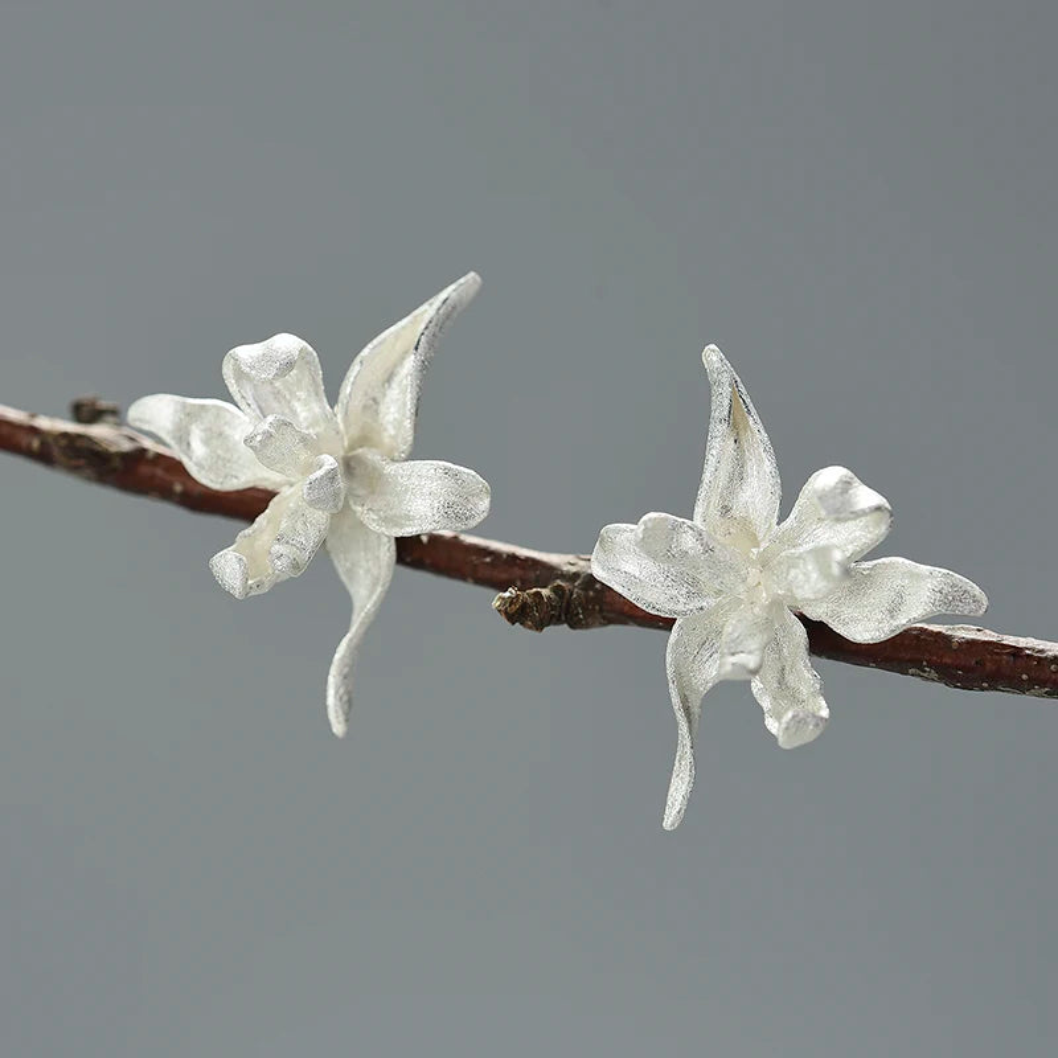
Tell me how far it is between the drooping petal seen at <366, 595> and the iris flower stud earring seen at <766, 579>. Use cm. around 2.4 cm
What's the camera depth reading for the drooping petal seen at <366, 595> in cm? around 14.4 cm
How far from the spot at <753, 578> is the spot at <843, 542> in cm? around 0.6 cm
